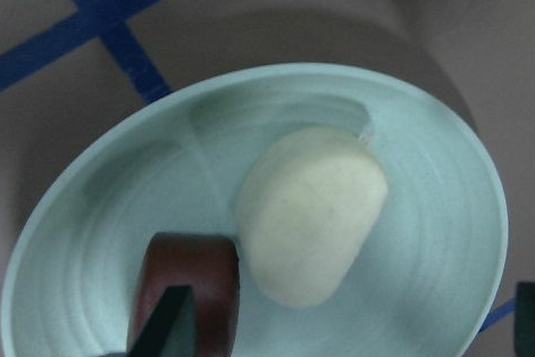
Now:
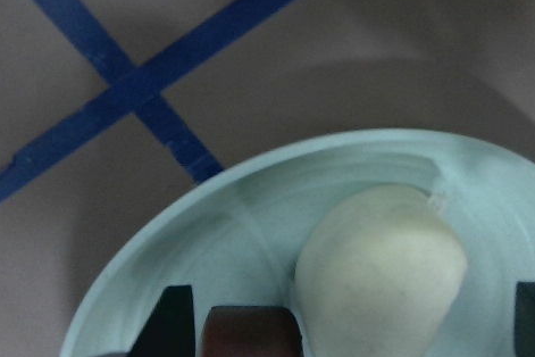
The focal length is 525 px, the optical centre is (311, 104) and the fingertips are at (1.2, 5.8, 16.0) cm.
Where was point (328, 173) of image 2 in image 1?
[272, 111]
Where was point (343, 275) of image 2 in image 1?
[280, 191]
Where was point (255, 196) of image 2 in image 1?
[204, 126]
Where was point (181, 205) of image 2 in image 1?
[137, 117]
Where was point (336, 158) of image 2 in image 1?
[280, 96]
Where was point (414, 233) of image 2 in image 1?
[345, 158]
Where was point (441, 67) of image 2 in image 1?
[374, 24]
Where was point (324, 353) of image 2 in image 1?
[259, 262]
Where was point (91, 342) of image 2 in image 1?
[38, 255]
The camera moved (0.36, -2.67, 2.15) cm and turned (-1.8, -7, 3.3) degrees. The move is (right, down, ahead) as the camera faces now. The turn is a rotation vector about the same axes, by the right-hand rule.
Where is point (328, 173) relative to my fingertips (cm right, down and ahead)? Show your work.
Same point in image 1: (272, 111)
Lens distortion: small
Corrected for the turn = (272, 111) rotated by (1.8, 7, -3.3) degrees = (336, 95)
Parallax in y = 95 - 173 = -78 px
Pixels from centre = 95 - 104 = -9 px
Depth = (focal length * move down - pixels from centre * move ahead) / parallax = (525 * (-2.67) - (-9) * 2.15) / (-78) = (-1401.75 - (-19.35)) / (-78) = -1382.4 / (-78) = 17.7 cm
Right of the camera = (x - centre x) * depth / focal length = (328 - 311) * 17.7 / 525 = 0.6 cm
Down from the camera = (y - centre y) * depth / focal length = (173 - 104) * 17.7 / 525 = 2.3 cm
Offset = (right, down, depth) - fingertips = (0.6, 2.3, 17.7) - (1.2, 5.8, 16.0) = (-0.6, -3.5, 1.7) cm
Would the fingertips close on that exact spot? no
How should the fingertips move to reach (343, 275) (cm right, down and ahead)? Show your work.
Same point in image 1: (280, 191)
Lens distortion: small
Corrected for the turn = (280, 191) rotated by (1.8, 7, -3.3) degrees = (349, 174)
Parallax in y = 174 - 275 = -101 px
Pixels from centre = 174 - 104 = 70 px
Depth = (focal length * move down - pixels from centre * move ahead) / parallax = (525 * (-2.67) - 70 * 2.15) / (-101) = (-1401.75 - 150.5) / (-101) = -1552.25 / (-101) = 15.4 cm
Right of the camera = (x - centre x) * depth / focal length = (343 - 311) * 15.4 / 525 = 0.9 cm
Down from the camera = (y - centre y) * depth / focal length = (275 - 104) * 15.4 / 525 = 5.0 cm
Offset = (right, down, depth) - fingertips = (0.9, 5.0, 15.4) - (1.2, 5.8, 16.0) = (-0.3, -0.8, -0.6) cm
Would the fingertips close on that exact spot? yes
